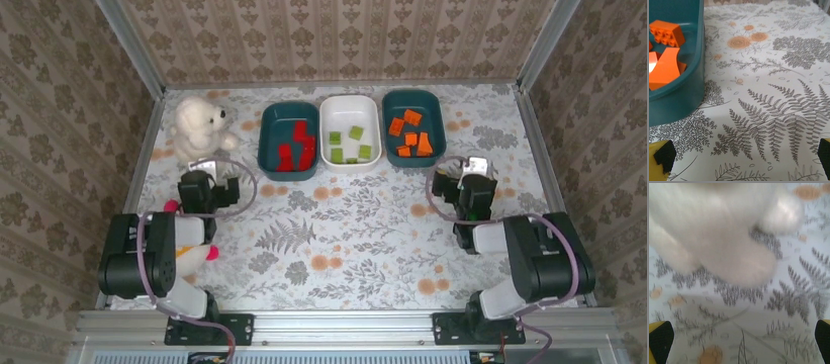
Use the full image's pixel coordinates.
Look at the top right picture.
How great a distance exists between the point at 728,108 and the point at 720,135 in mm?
34

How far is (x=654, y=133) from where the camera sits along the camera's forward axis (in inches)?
6.40

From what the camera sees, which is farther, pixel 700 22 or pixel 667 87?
pixel 700 22

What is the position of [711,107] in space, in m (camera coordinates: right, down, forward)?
(-0.033, 0.020, 0.180)

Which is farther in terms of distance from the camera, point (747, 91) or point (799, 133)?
point (747, 91)

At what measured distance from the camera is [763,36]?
10.77 inches

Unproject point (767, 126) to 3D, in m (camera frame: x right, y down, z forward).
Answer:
(0.031, 0.040, 0.161)

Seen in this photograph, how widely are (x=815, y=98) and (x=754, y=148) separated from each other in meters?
0.099

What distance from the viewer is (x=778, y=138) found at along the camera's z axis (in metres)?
0.152

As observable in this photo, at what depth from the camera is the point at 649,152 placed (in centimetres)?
7.4

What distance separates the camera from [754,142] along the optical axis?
0.495 ft

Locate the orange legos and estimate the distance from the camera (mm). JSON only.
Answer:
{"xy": [655, 56], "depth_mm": 197}

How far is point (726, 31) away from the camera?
290 mm

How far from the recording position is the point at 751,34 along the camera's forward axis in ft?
0.911

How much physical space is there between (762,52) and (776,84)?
72mm

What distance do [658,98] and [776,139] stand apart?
0.388 ft

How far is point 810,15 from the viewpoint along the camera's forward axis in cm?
31.9
